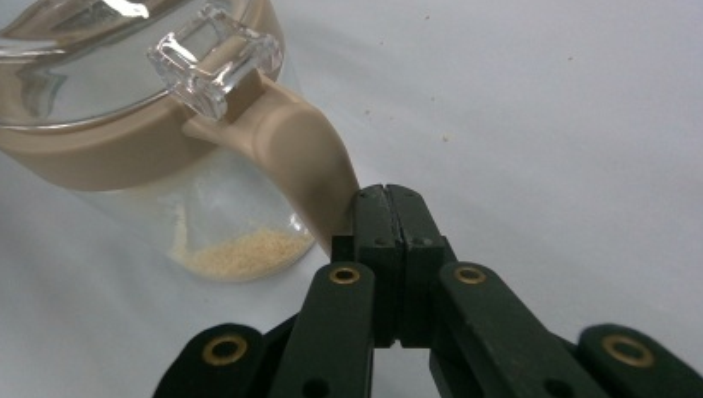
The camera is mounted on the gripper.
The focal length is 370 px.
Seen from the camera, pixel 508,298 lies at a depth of 2.5 in.
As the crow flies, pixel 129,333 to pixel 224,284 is 1.7 in.
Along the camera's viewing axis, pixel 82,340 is 6.1 in out.
